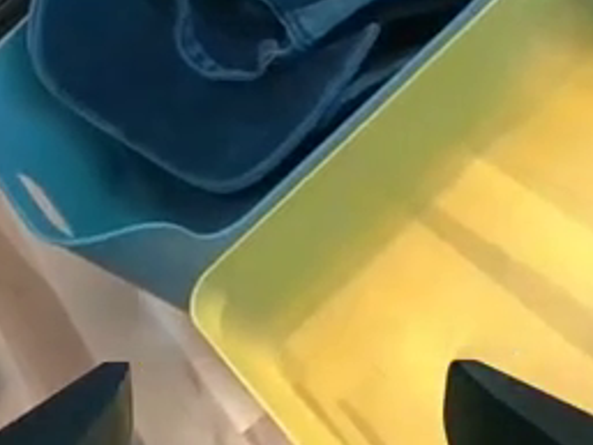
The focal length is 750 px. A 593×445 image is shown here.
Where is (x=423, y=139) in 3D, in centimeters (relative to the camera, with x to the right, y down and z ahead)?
(5.9, -3.9, 36.4)

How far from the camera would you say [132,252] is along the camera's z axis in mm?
305

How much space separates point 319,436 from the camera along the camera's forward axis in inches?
12.85

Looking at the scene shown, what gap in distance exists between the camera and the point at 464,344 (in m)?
0.334

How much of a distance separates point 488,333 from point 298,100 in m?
0.151

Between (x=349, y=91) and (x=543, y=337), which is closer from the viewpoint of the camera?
(x=543, y=337)

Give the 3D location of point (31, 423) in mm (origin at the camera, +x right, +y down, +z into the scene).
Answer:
(-29, 22, 79)

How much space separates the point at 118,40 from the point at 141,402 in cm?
19.6

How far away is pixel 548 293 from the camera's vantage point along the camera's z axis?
332mm

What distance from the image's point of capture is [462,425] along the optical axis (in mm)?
99

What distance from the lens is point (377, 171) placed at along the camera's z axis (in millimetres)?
356

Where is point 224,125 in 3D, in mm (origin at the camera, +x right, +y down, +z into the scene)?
(-40, -53, 412)

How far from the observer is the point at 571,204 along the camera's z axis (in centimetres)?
35.1

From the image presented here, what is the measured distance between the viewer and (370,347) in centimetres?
35.1

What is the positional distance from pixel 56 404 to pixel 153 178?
0.365 m

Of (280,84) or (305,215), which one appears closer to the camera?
(305,215)

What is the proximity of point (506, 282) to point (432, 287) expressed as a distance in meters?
0.033

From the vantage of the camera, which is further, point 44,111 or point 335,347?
point 44,111

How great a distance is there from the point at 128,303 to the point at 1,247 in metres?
0.135

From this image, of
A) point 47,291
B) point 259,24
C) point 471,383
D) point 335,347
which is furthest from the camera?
point 47,291

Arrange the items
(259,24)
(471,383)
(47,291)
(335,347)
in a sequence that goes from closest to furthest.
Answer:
(471,383) → (335,347) → (259,24) → (47,291)

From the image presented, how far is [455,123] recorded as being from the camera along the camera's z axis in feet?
1.221

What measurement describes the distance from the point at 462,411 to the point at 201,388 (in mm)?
291
